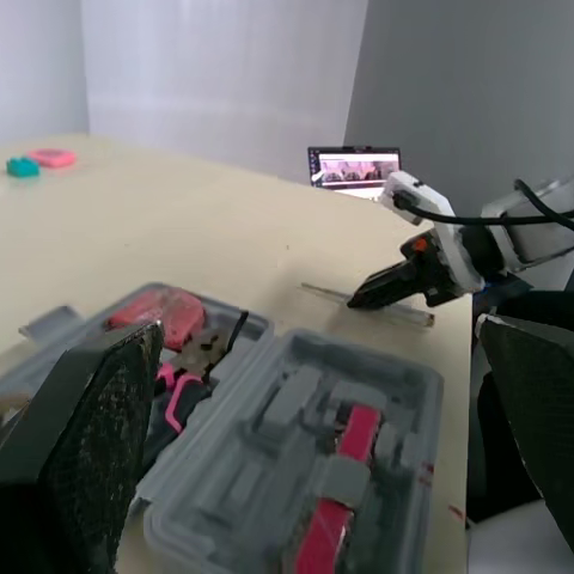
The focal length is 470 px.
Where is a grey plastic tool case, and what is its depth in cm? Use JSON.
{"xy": [233, 513], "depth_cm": 21.5}
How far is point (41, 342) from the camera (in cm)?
30.7
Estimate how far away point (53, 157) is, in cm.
71.8
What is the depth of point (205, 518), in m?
0.209
